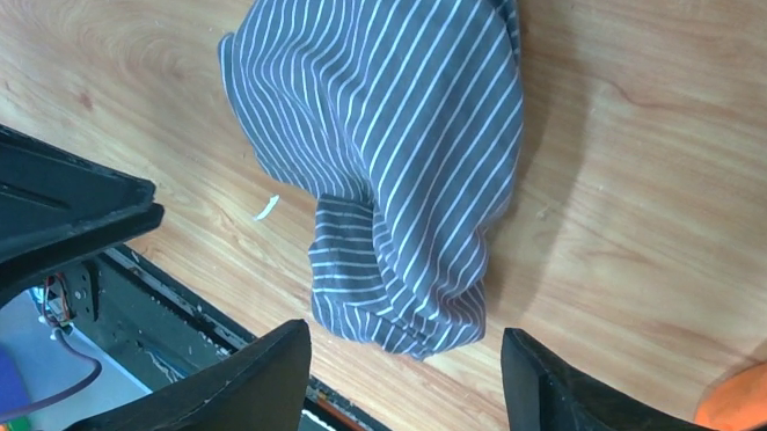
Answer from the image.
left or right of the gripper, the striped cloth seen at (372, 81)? left
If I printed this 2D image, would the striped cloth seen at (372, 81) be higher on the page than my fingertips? yes
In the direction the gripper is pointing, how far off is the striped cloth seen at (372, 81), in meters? approx. 0.090 meters
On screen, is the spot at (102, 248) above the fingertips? yes
